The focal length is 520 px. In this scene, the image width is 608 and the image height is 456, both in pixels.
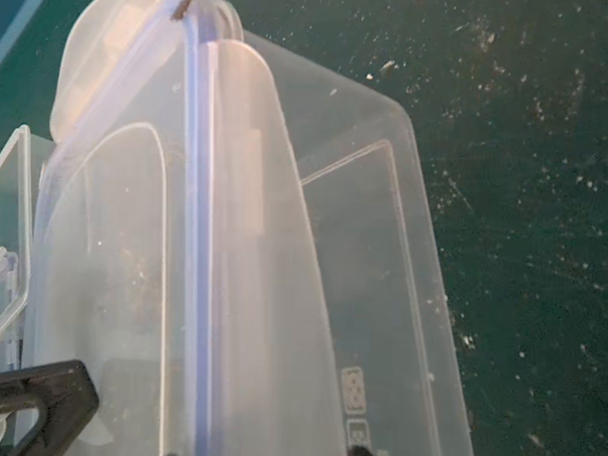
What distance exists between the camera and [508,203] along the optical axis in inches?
6.68

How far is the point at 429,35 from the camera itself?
0.647ft

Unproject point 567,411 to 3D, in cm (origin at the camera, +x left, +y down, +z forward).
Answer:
(-7.0, 4.5, 15.2)

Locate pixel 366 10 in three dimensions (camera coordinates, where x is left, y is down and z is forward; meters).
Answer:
(-0.025, -0.086, 0.219)

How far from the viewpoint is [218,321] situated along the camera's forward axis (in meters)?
0.091

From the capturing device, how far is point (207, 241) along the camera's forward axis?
0.095m

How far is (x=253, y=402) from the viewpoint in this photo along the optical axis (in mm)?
89

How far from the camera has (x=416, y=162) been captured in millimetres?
192

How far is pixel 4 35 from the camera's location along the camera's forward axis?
0.547 metres

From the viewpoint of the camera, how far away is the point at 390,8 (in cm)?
21.0

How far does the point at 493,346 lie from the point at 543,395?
0.057 feet

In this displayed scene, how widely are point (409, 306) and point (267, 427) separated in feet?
0.344

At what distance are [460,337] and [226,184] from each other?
0.105m

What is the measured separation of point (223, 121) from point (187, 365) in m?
0.045

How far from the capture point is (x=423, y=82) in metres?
0.195

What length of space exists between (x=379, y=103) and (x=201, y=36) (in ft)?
0.348

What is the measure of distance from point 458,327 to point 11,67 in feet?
1.902

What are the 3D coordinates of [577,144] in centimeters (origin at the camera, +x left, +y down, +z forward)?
(-7.8, -2.3, 15.9)
